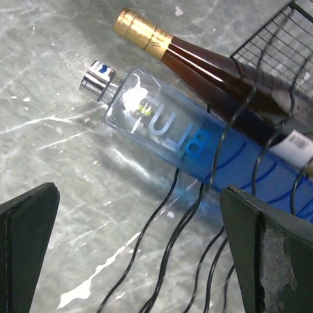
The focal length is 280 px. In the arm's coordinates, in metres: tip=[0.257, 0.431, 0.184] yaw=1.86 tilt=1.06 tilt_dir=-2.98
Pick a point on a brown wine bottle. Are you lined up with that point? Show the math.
Brown wine bottle: pixel (220, 72)
Spot straight below the gripper: (109, 198)
Gap right in the image ≈ 0.108 m
Gap up in the image ≈ 0.132 m
Image right, in the arm's axes = (cos(yaw), sin(yaw)) = (cos(1.86), sin(1.86)) = (-0.285, 0.958)
Image up, in the arm's axes = (-sin(yaw), cos(yaw)) = (-0.958, -0.285)
Move = gap right × image right + gap up × image up = 0.108 × (-0.285, 0.958) + 0.132 × (-0.958, -0.285) = (-0.157, 0.066) m
New position = tip + move = (0.257, 0.431) + (-0.157, 0.066) = (0.100, 0.497) m
Length of the move = √((-0.157)² + 0.066²) = 0.170 m
Lined up (within 0.02 m)? 0.170 ≥ 0.02, so no
